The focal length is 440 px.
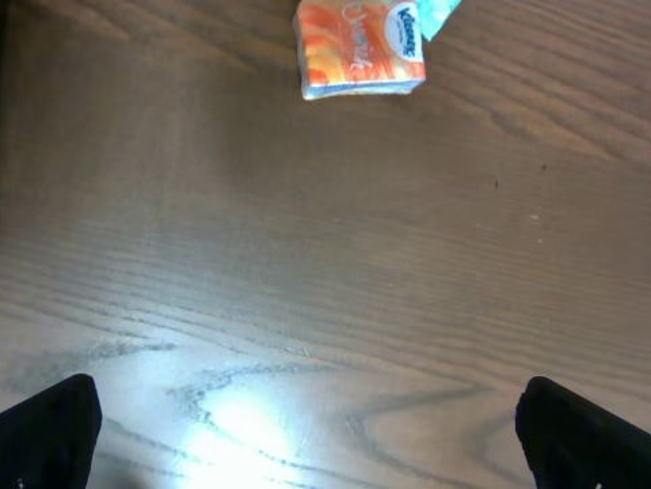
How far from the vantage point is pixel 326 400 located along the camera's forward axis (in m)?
0.302

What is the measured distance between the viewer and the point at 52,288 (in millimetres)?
260

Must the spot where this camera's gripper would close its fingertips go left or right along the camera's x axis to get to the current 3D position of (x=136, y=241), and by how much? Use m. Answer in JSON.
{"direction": "left", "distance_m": 0.112}

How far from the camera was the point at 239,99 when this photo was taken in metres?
0.275

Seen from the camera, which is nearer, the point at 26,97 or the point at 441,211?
the point at 26,97

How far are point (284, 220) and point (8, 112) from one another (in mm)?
175

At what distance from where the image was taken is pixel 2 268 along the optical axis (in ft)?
0.830

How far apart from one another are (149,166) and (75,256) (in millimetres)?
71

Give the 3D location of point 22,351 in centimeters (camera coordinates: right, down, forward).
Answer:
(-18.6, 6.5, 25.9)

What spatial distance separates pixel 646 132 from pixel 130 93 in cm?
36.8

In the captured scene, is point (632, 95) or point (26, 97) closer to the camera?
point (26, 97)

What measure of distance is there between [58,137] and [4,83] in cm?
4.2

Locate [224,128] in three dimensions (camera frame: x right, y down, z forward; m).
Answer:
(-0.064, -0.073, 0.274)

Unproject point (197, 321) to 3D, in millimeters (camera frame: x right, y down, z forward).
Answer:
(-83, 49, 280)

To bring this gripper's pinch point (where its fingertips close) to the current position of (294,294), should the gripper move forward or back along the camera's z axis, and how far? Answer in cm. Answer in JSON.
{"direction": "forward", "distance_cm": 19.7}

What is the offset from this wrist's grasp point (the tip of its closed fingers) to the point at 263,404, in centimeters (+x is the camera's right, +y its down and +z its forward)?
(-3.6, 7.3, 19.8)

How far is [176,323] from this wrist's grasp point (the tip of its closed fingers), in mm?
204

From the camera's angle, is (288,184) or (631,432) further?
(288,184)

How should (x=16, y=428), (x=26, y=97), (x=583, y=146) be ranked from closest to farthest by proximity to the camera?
(x=16, y=428) → (x=26, y=97) → (x=583, y=146)

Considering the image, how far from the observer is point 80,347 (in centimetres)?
26.6

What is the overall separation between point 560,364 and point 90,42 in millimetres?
391

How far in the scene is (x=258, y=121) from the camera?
0.278m

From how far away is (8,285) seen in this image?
10.01 inches

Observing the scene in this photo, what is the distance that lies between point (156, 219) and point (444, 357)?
219mm

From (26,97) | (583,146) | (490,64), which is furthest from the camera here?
(583,146)

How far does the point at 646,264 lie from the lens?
34.9 cm

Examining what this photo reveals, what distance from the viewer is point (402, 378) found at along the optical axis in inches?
12.32
